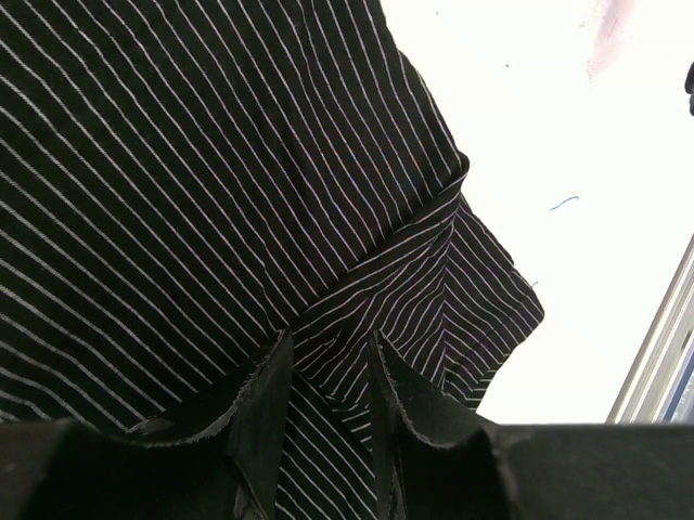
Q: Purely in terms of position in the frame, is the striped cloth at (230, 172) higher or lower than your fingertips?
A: higher
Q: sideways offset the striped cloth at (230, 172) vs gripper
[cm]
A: left: 3.1 cm
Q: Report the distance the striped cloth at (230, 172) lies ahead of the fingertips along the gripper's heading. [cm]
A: 3.1 cm
